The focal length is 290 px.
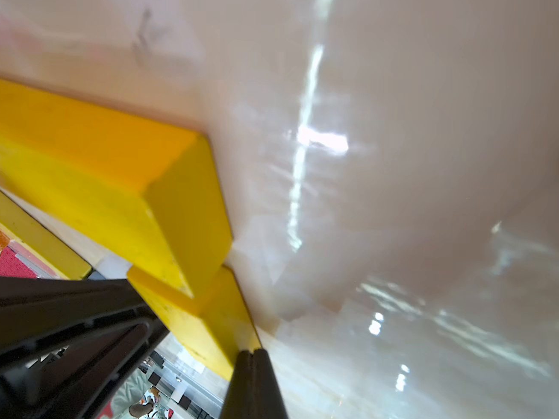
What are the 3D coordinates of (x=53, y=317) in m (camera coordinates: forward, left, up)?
(0.078, 0.067, -0.030)

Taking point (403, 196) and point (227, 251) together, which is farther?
point (227, 251)

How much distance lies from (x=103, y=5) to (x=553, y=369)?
8.3 cm

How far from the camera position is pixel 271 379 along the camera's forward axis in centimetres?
8.1

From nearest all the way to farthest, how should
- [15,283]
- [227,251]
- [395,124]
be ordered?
[395,124] < [227,251] < [15,283]

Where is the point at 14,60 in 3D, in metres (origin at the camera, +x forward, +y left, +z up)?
(0.054, 0.056, 0.029)

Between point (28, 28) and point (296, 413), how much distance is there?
0.182m

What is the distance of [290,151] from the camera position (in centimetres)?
4.2

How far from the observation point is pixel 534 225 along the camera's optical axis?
3.7cm

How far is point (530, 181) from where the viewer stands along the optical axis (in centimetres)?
3.5

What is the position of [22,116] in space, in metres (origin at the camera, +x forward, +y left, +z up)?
(0.050, 0.050, 0.017)

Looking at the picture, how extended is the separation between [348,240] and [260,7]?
3.3 cm

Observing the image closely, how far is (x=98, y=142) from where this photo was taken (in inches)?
1.74

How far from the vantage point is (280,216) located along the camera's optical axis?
0.051 metres

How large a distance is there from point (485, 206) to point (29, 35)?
0.250ft

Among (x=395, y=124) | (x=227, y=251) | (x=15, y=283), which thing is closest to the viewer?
(x=395, y=124)

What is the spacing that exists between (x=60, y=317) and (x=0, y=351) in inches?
0.57

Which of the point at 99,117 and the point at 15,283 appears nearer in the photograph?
the point at 99,117

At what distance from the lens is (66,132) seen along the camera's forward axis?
4.6 centimetres

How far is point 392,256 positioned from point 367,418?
3.43 inches

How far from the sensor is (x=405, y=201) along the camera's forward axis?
0.040 metres

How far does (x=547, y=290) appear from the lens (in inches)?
1.62
